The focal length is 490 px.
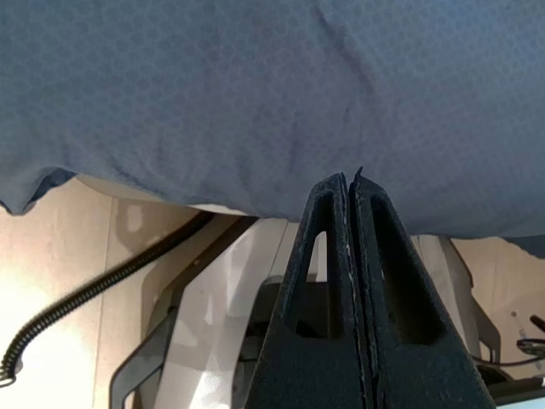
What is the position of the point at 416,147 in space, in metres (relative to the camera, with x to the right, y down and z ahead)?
(0.096, -0.038, 0.318)

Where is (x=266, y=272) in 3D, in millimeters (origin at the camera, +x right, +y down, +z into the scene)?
(-7, 84, 612)

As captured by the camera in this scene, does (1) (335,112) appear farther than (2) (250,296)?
No

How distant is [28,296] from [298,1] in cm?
69.3

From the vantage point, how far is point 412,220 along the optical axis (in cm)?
42.0

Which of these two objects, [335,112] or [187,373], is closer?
[335,112]

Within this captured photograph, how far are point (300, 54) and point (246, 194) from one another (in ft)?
0.463

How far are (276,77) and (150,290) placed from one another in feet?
2.081

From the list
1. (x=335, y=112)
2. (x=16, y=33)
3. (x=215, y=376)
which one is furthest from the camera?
(x=215, y=376)

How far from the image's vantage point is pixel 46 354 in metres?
0.784

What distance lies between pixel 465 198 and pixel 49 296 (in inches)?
26.19

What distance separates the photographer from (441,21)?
0.964 feet

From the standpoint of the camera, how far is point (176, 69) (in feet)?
0.844

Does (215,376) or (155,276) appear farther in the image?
(155,276)

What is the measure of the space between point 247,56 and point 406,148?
0.123 metres

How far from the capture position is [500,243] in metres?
1.036

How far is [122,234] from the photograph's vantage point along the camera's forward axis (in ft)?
2.684

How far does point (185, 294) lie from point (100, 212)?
28.5 centimetres

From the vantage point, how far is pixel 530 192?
36.8cm

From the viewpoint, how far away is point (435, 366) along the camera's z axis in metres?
0.078

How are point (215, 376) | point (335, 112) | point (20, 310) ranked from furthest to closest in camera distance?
point (20, 310) > point (215, 376) > point (335, 112)

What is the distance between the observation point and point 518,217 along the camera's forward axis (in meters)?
0.408

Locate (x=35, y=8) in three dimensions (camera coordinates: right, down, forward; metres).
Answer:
(-0.110, -0.092, 0.233)
